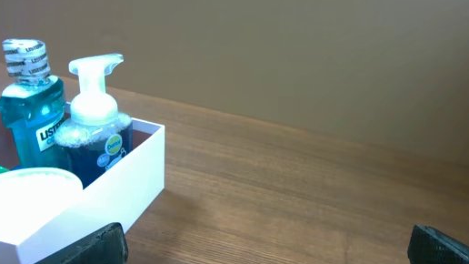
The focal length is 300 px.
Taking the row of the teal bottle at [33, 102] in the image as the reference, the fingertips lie below it.
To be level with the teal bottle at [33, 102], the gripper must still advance 19 cm.
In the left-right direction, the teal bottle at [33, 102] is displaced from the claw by 23 cm left.
